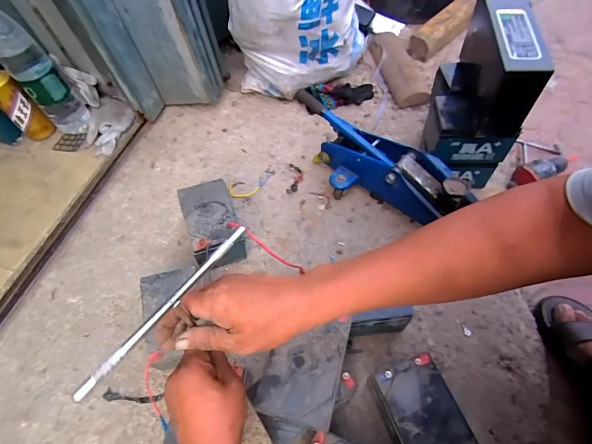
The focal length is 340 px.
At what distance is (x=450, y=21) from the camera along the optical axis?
3.662 feet

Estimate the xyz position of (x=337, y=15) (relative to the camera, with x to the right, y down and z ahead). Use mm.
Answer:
(102, -498, 837)

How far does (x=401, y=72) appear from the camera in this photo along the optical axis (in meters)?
0.98

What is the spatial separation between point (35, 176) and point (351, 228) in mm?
780

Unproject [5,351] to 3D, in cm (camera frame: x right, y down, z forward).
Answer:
(-53.5, 23.9, 64.5)

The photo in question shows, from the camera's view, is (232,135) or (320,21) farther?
(232,135)

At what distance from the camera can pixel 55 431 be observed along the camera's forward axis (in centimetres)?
57.5

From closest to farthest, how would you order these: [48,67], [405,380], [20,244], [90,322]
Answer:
[405,380], [90,322], [20,244], [48,67]

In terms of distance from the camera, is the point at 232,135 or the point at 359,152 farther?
the point at 232,135

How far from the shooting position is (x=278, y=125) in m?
0.96

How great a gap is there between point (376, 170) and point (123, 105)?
0.72 meters

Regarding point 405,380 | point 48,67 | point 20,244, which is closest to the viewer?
point 405,380

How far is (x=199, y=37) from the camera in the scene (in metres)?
0.83

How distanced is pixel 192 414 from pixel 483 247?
0.32 m

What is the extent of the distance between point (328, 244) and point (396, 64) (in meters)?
0.63

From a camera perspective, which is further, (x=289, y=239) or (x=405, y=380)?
(x=289, y=239)

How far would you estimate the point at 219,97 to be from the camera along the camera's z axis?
0.99 metres

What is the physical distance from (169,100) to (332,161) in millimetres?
486

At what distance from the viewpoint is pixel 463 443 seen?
0.47 m

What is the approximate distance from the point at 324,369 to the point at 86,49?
0.94 m

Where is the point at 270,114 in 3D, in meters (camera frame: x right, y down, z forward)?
(-0.071, -0.302, 0.978)

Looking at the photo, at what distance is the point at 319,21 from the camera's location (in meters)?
0.80

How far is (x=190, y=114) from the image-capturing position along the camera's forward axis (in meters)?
0.97
